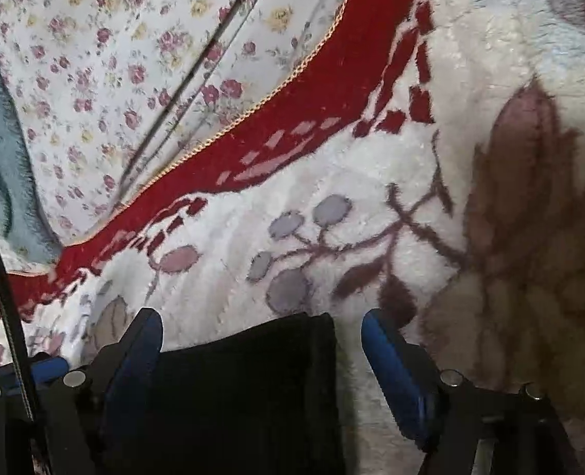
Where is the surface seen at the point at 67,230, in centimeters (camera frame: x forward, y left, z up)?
(52.1, 44.8, 1.2)

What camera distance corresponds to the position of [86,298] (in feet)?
1.155

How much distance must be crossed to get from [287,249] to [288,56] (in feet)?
0.736

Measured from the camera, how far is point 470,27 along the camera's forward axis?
11.1 centimetres

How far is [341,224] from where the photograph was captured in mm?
185

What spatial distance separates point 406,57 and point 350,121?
0.071m

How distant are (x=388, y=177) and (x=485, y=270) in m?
0.085

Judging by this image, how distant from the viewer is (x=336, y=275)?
168 mm

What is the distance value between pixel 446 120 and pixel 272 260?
0.134 metres

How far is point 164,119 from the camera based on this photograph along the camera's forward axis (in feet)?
1.167

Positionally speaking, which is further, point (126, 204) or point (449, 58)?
point (126, 204)

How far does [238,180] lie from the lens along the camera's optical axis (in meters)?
0.276

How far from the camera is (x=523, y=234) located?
10.2 cm

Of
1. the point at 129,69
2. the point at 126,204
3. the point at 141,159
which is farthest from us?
the point at 126,204

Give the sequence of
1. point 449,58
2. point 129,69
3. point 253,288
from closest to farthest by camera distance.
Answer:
point 449,58 → point 253,288 → point 129,69

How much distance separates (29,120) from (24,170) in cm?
11.0

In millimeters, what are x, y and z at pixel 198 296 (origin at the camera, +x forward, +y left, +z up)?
(213, 65, -42)

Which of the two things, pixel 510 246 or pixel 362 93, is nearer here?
pixel 510 246

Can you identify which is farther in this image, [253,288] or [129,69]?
[129,69]

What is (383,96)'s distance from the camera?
0.718ft

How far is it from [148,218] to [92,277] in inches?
5.35

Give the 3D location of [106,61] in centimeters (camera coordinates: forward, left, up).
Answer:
(33.9, 25.5, 25.0)

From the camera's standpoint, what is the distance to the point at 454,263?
0.138 meters
